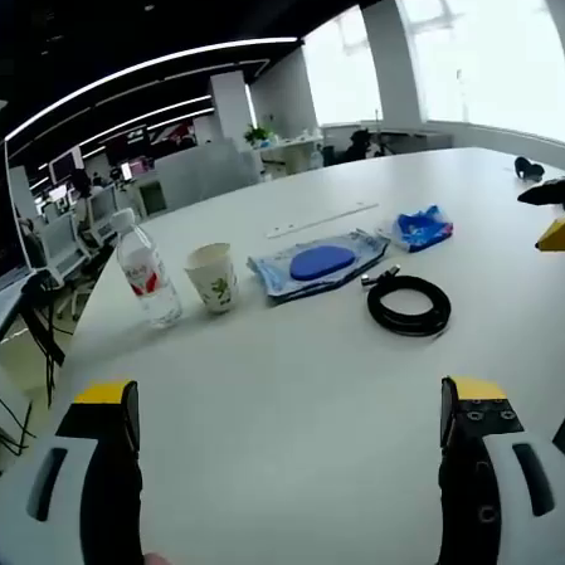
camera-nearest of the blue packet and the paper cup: The paper cup.
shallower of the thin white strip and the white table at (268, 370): The white table.
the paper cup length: 4.0 inches.
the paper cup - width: 2.3 inches.
